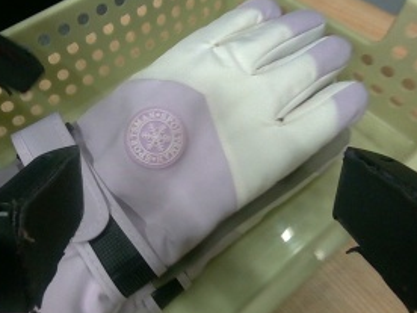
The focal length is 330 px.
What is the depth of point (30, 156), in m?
0.156
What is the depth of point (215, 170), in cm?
15.4
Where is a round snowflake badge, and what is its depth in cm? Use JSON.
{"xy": [156, 138], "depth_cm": 15.6}
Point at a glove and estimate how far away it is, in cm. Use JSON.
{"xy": [181, 136], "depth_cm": 15.8}
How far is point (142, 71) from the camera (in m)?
0.186
